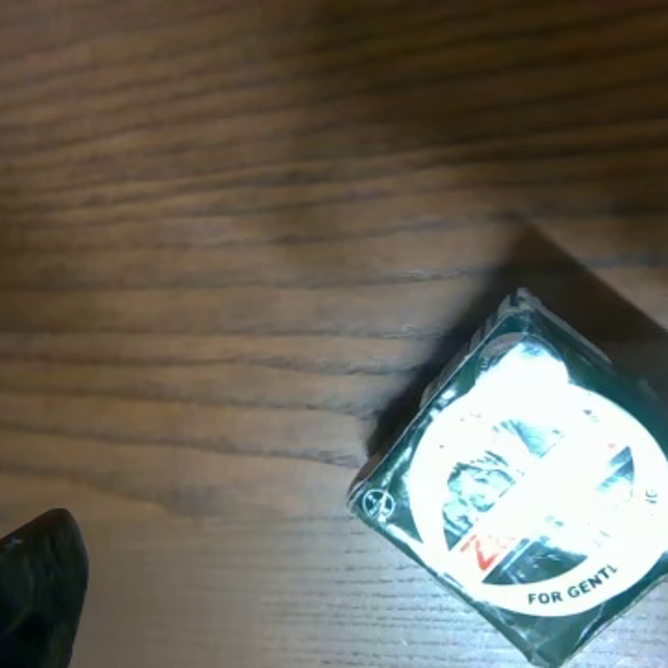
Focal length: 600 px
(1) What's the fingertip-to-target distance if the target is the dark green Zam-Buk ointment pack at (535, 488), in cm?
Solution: ~4.8 cm
